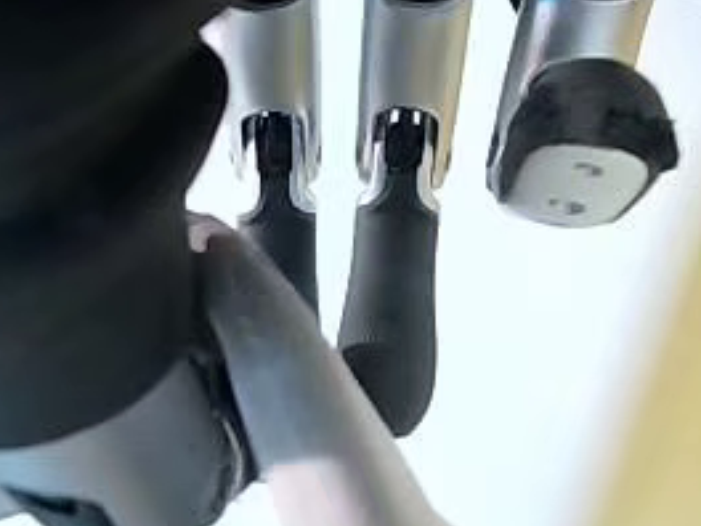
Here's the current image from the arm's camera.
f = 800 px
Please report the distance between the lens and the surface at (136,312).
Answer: I'd say 6.7 cm.
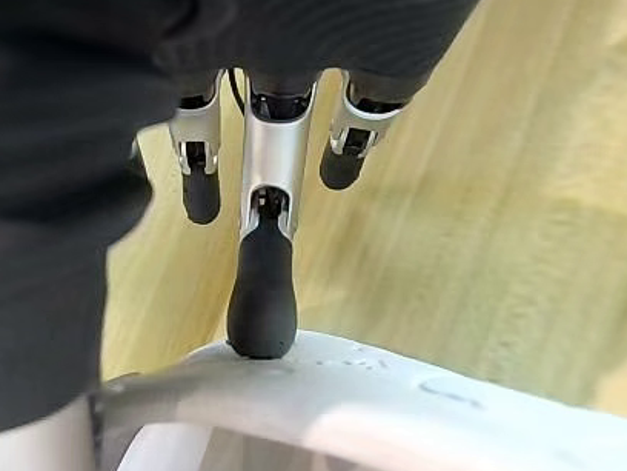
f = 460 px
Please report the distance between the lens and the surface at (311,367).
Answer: I'd say 11.9 cm.
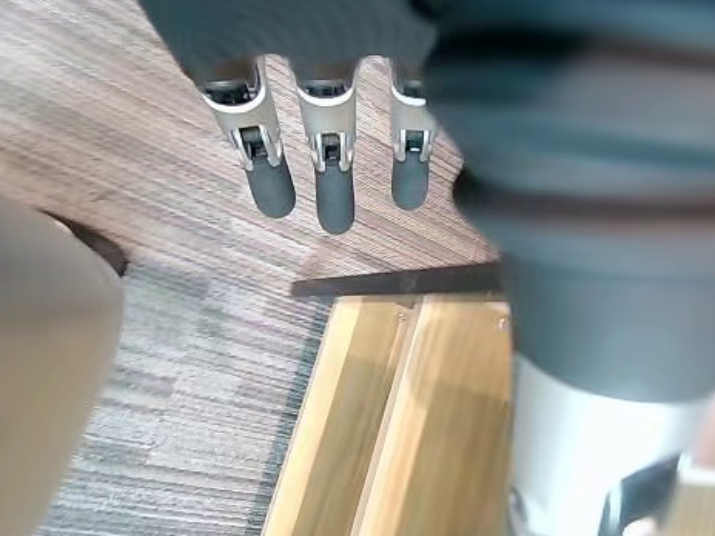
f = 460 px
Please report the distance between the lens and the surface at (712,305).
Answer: I'd say 5.0 cm.
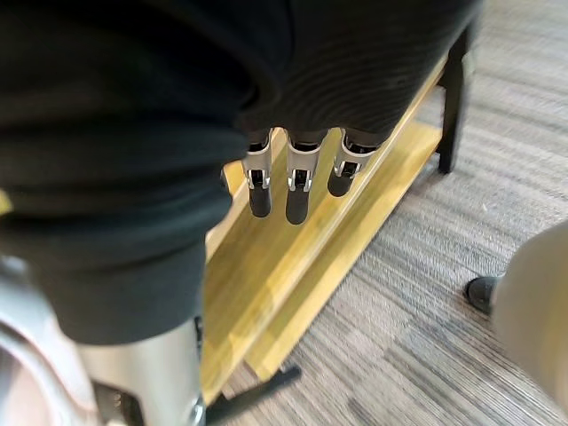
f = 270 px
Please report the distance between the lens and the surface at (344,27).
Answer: I'd say 4.6 cm.
